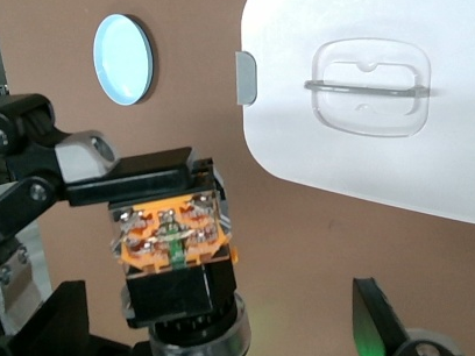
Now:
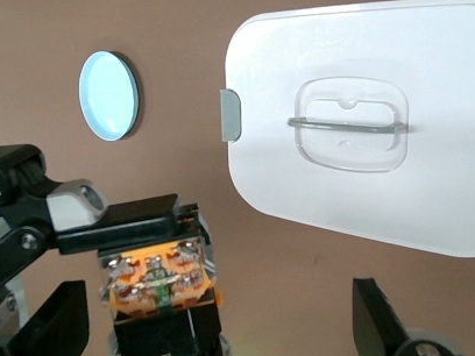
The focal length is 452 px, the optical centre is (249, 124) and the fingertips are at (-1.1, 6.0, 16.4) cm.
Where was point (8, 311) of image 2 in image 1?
[20, 263]
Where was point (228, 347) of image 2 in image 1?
[243, 305]
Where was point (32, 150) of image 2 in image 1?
[40, 99]
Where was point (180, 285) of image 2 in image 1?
[194, 240]
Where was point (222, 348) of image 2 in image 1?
[237, 306]
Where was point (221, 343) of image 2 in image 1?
[236, 301]
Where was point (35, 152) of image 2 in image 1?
[43, 102]
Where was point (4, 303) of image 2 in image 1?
[15, 255]
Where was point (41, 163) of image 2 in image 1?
[50, 113]
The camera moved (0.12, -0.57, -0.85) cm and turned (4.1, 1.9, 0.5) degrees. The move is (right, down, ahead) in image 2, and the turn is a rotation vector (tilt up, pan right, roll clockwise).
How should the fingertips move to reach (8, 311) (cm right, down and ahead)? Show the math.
In image 1: (20, 263)
Lens distortion: small, but the shift is too small to rely on once the turn is undone
Depth ≈ 14.8 cm
Right of the camera = (x - centre x) * depth / focal length = (8 - 249) * 14.8 / 452 = -7.9 cm
Down from the camera = (y - centre y) * depth / focal length = (311 - 124) * 14.8 / 452 = 6.1 cm
From the fingertips = (right, down, depth) - fingertips = (-7.9, 6.1, 14.8) - (-1.1, 6.0, 16.4) = (-6.8, 0.1, -1.6) cm
Between the fingers? no
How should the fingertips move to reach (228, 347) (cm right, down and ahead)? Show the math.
In image 1: (243, 305)
Lens distortion: small
Corrected for the turn = (243, 305) rotated by (-4.1, -1.9, -0.5) degrees = (229, 344)
Shift in y = 344 - 347 = -3 px, too small to triangulate
Depth ≈ 15.3 cm
Right of the camera = (x - centre x) * depth / focal length = (228 - 249) * 15.3 / 452 = -0.7 cm
Down from the camera = (y - centre y) * depth / focal length = (347 - 124) * 15.3 / 452 = 7.5 cm
From the fingertips = (right, down, depth) - fingertips = (-0.7, 7.5, 15.3) - (-1.1, 6.0, 16.4) = (0.4, 1.5, -1.1) cm
Between the fingers? maybe
